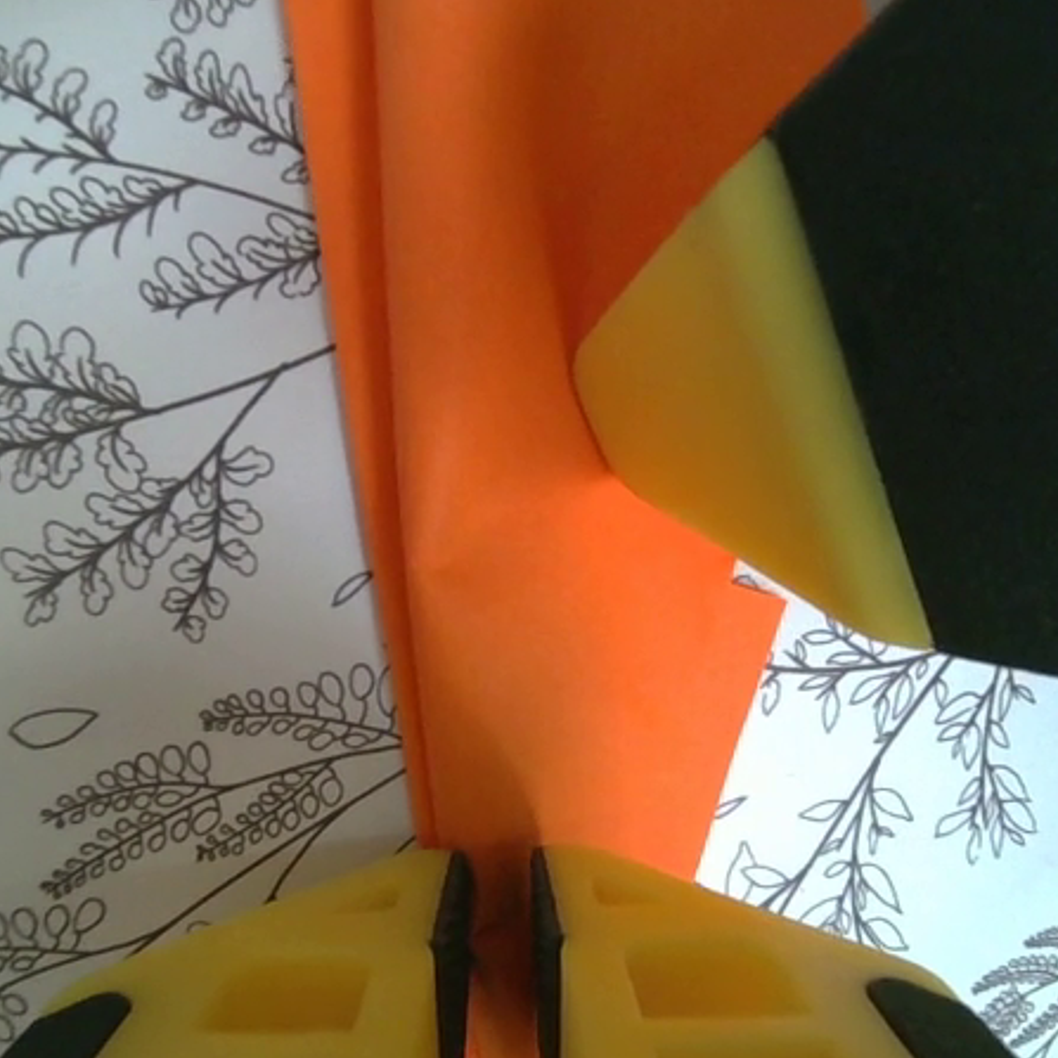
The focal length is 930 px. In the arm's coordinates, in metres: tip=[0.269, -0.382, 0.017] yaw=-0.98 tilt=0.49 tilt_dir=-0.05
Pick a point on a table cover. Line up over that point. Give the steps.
Table cover: pixel (24, 334)
Where the gripper would land: (499, 885)
Offset right in the image ~ -0.042 m
Offset up in the image ~ 0.054 m
Image right, in the arm's axes = (cos(yaw), sin(yaw)) = (cos(-0.98), sin(-0.98)) = (0.557, -0.830)
Image up, in the arm's axes = (-sin(yaw), cos(yaw)) = (0.830, 0.557)
Move = offset right * image right + offset up * image up = -0.042 * (0.557, -0.830) + 0.054 * (0.830, 0.557) = (0.021, 0.065) m
New position = tip + move = (0.269, -0.382) + (0.021, 0.065) = (0.290, -0.317) m
Length of the move = sqrt(0.021**2 + 0.065**2) = 0.068 m
Already lined up (within 0.02 m)? 0.068 >= 0.02, so no
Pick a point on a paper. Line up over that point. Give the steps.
Paper: pixel (521, 524)
Where the gripper would land: (499, 885)
Offset right in the image ~ 0.002 m
Offset up in the image ~ 0.037 m
Image right, in the arm's axes = (cos(yaw), sin(yaw)) = (cos(-0.98), sin(-0.98)) = (0.557, -0.830)
Image up, in the arm's axes = (-sin(yaw), cos(yaw)) = (0.830, 0.557)
Move = offset right * image right + offset up * image up = 0.002 * (0.557, -0.830) + 0.037 * (0.830, 0.557) = (0.032, 0.019) m
New position = tip + move = (0.269, -0.382) + (0.032, 0.019) = (0.301, -0.363) m
Length of the move = sqrt(0.032**2 + 0.019**2) = 0.037 m
Already lined up (within 0.02 m)? 0.037 >= 0.02, so no
